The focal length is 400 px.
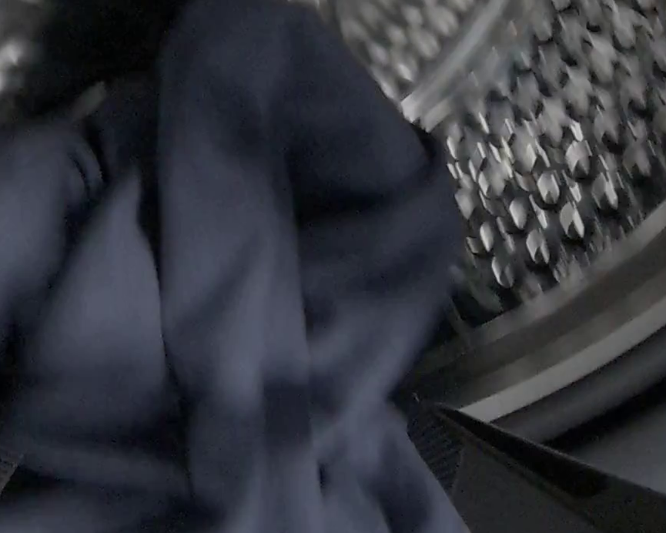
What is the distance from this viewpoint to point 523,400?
154 millimetres

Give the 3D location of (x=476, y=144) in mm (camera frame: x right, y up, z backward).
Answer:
(111, 88, -297)

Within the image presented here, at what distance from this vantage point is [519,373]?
6.18 inches

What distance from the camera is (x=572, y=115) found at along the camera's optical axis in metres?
0.248

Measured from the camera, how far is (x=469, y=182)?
0.295 m

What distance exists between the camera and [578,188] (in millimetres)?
242

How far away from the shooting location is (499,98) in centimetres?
28.5

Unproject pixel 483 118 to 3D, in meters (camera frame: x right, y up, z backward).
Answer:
(0.119, 0.107, -0.294)

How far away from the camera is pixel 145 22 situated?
0.582 ft

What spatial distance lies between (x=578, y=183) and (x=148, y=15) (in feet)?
0.908

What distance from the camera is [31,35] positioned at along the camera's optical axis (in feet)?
0.509

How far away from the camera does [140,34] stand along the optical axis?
183 millimetres

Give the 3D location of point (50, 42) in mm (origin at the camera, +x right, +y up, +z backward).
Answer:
(-155, 127, -165)
